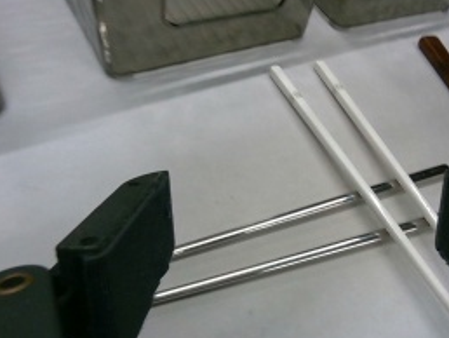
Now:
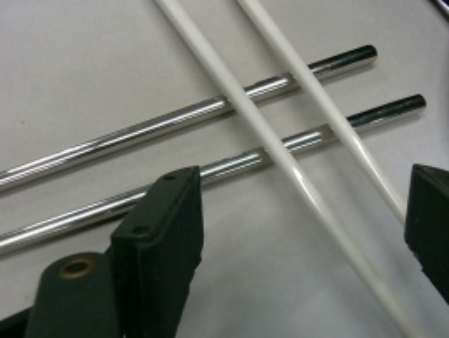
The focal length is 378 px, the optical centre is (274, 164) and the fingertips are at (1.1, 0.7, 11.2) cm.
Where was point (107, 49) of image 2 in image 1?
[276, 151]
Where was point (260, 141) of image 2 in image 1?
[379, 225]
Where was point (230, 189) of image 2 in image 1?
[362, 255]
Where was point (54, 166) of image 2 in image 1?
[255, 229]
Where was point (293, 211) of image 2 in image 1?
[404, 274]
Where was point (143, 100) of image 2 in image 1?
[302, 189]
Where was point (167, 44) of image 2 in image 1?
[313, 152]
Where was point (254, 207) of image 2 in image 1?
[378, 269]
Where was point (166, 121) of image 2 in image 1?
[319, 205]
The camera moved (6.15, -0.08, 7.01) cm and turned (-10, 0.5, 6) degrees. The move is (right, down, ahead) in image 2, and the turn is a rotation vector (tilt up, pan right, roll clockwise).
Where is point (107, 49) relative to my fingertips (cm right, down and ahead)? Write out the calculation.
In image 1: (276, 151)
Lens distortion: small
With the camera's turn undone = (276, 151) rotated by (10, -0.5, -6) degrees = (268, 84)
Parallax in x = 268 - 107 = 161 px
Pixels from centre = 268 - 274 = -6 px
Depth = (focal length × move right - pixels from centre × move ahead) / parallax = (378 × 6.15 - (-6) × 7.01) / 161 = (2324.7 - (-42.06)) / 161 = 2366.76 / 161 = 14.7 cm
Right of the camera = (x - centre x) × depth / focal length = (107 - 274) × 14.7 / 378 = -6.5 cm
Down from the camera = (y - centre y) × depth / focal length = (49 - 164) × 14.7 / 378 = -4.5 cm
From the fingertips = (right, down, depth) - fingertips = (-6.5, -4.5, 14.7) - (1.1, 0.7, 11.2) = (-7.6, -5.2, 3.5) cm
Between the fingers? no
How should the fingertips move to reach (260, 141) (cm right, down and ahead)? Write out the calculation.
In image 1: (379, 225)
Lens distortion: small
With the camera's turn undone = (379, 225) rotated by (10, -0.5, -6) degrees = (377, 148)
Parallax in x = 377 - 260 = 117 px
Pixels from centre = 377 - 274 = 103 px
Depth = (focal length × move right - pixels from centre × move ahead) / parallax = (378 × 6.15 - 103 × 7.01) / 117 = (2324.7 - 722.03) / 117 = 1602.67 / 117 = 13.7 cm
Right of the camera = (x - centre x) × depth / focal length = (260 - 274) × 13.7 / 378 = -0.5 cm
Down from the camera = (y - centre y) × depth / focal length = (141 - 164) × 13.7 / 378 = -0.8 cm
From the fingertips = (right, down, depth) - fingertips = (-0.5, -0.8, 13.7) - (1.1, 0.7, 11.2) = (-1.6, -1.5, 2.5) cm
Between the fingers? no
